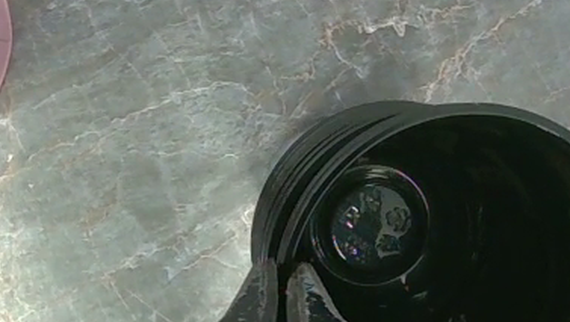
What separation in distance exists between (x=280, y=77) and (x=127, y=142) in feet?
0.238

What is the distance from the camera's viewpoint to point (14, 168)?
283 millimetres

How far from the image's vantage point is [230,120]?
290 mm

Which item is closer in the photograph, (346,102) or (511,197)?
(511,197)

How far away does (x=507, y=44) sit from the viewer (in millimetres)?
299

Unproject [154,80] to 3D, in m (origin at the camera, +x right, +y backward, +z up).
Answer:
(-0.056, -0.285, 0.034)

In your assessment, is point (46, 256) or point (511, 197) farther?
point (46, 256)

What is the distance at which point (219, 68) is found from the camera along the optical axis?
287 millimetres

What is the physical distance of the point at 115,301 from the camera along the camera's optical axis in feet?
0.969

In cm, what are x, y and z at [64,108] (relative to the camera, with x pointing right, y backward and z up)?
(-9.4, -28.2, 2.2)

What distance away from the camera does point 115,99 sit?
28.4 cm

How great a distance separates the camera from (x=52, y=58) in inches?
10.99

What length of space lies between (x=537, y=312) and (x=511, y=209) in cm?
3.1

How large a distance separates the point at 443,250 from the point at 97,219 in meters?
0.155

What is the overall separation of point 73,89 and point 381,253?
150 mm

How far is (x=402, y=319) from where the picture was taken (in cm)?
20.7

